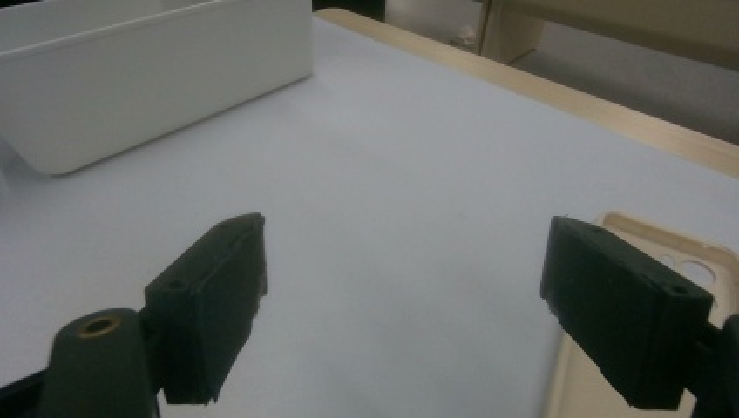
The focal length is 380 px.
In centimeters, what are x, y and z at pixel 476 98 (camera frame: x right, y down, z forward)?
(10.8, -11.1, 37.6)

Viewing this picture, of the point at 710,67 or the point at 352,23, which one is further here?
the point at 710,67

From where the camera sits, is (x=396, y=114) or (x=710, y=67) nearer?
(x=396, y=114)

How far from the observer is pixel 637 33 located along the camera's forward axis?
1333 mm

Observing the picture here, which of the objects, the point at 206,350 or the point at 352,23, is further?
the point at 352,23

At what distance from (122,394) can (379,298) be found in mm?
175

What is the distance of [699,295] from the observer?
0.207 ft

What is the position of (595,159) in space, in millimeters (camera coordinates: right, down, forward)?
(185, -41, 305)

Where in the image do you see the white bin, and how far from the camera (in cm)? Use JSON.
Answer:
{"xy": [149, 72], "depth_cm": 28.6}

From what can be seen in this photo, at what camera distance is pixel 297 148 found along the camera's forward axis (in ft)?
1.035

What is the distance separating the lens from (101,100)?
10.79 inches

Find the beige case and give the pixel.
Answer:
[671,262]

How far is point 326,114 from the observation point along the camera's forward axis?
35.5 centimetres

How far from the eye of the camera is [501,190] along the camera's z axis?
0.916 feet

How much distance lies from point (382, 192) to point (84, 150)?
0.227 meters

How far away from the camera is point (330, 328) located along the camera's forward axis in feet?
0.666

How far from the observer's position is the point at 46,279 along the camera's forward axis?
0.740ft

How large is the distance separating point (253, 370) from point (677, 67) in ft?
8.227

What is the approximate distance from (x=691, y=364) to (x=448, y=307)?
150 mm
